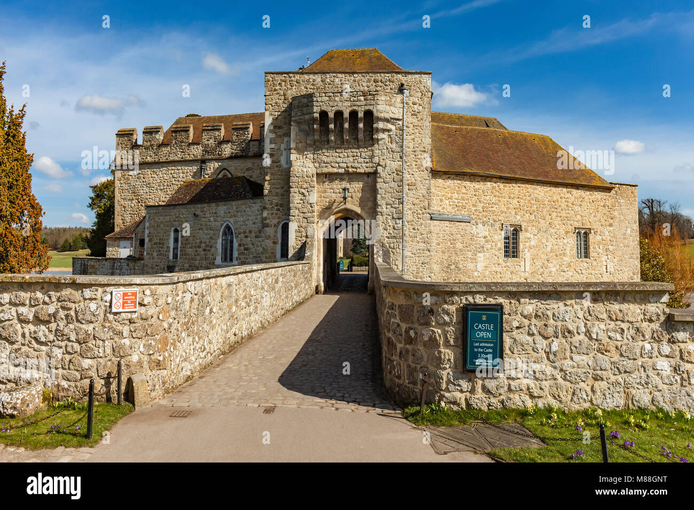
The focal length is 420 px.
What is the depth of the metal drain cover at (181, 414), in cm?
514.5
